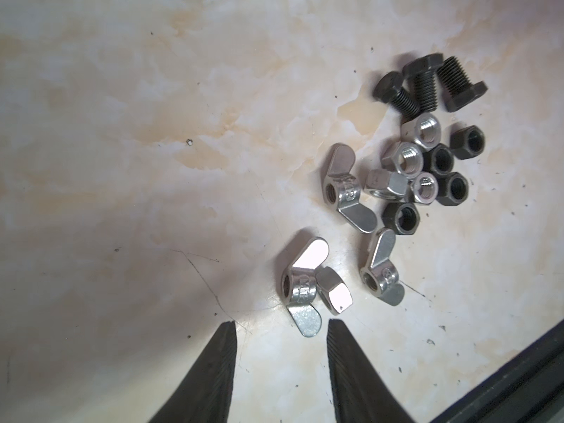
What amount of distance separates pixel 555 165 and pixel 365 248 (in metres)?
0.208

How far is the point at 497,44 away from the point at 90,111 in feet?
0.998

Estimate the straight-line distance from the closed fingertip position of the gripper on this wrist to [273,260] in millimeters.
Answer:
56

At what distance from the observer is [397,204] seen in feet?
0.528

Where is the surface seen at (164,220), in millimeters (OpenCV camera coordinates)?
(-65, 5, 131)

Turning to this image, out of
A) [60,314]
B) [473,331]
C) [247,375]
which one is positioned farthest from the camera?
[473,331]

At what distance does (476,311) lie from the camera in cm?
19.4

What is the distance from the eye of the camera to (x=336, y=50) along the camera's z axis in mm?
157

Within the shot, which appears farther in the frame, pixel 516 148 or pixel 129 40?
pixel 516 148

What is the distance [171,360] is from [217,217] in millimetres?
78

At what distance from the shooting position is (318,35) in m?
0.153

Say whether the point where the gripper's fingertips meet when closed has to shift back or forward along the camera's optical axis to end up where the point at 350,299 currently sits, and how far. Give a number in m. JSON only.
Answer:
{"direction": "forward", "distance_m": 0.042}

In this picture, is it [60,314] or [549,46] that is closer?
[60,314]

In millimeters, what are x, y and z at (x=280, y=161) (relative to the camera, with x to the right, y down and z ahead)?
(-1, -30, 148)

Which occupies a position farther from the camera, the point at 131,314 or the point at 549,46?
the point at 549,46

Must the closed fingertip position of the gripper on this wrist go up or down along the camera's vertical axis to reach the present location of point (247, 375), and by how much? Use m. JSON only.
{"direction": "down", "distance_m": 0.045}

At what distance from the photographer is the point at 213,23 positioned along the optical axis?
13.5cm

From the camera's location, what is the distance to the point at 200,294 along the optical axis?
13.7 cm

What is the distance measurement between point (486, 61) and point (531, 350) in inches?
9.16

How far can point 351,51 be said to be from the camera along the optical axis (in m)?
0.159

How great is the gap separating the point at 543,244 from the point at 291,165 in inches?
9.53

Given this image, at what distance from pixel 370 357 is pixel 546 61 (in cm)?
29.0

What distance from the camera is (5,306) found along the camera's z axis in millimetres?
113

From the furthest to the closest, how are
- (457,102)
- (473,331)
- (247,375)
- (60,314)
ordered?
1. (473,331)
2. (457,102)
3. (247,375)
4. (60,314)

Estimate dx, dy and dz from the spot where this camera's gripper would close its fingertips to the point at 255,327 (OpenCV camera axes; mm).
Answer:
(-14, 19, 50)

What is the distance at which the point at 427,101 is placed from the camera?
163 millimetres

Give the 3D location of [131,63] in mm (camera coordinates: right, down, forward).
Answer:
(-82, -75, 124)
